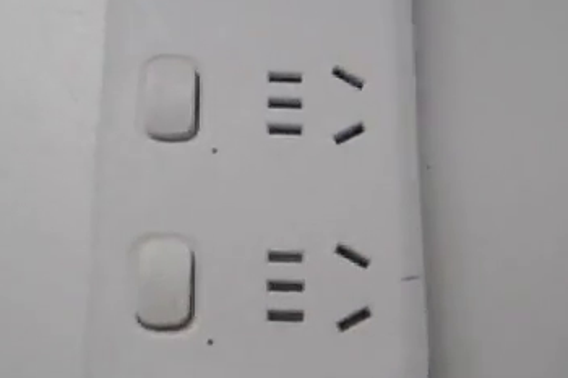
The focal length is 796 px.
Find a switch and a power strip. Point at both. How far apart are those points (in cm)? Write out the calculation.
Switch: pixel (166, 282), depth ≈ 16.8 cm
Power strip: pixel (265, 245), depth ≈ 17.2 cm
Offset across the image ≈ 2.2 cm
Depth offset = 17.2 − 16.8 = 0.4 cm
Total distance = √(offset across the image² + depth offset²) = √(2.2² + 0.4²) = 2.2 cm
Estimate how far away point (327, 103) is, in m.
0.182
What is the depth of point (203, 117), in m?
0.180
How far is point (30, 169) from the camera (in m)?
0.202
